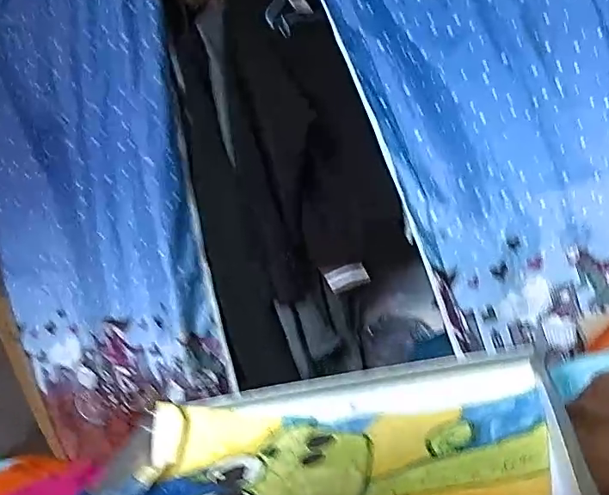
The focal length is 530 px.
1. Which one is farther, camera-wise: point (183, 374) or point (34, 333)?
point (34, 333)
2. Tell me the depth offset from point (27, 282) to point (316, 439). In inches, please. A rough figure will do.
-31 inches
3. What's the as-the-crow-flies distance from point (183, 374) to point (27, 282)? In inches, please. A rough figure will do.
20 inches
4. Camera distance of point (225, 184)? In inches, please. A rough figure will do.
39 inches
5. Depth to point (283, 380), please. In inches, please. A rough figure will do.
42 inches
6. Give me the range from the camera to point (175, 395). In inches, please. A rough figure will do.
42 inches
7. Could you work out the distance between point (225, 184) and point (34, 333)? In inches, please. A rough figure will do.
26 inches
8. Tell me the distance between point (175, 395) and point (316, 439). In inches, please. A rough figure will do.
29 inches
